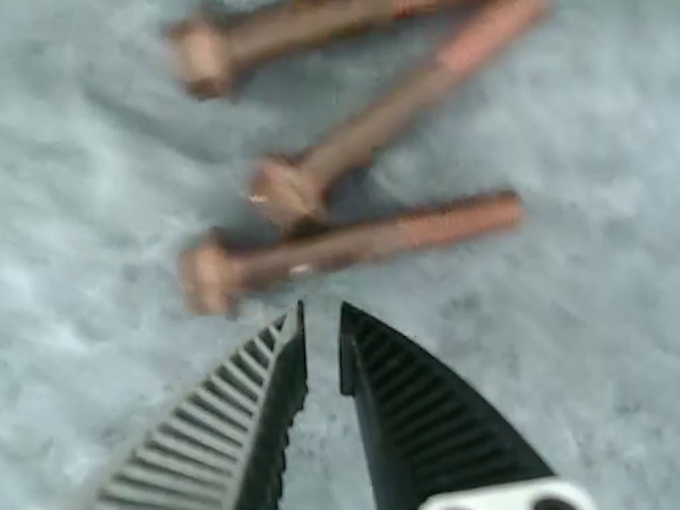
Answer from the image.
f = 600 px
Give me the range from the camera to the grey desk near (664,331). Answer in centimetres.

12.5 cm

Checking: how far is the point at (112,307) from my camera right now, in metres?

0.128 m

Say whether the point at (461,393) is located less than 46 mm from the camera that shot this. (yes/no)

No

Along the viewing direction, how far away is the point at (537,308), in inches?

4.9 in

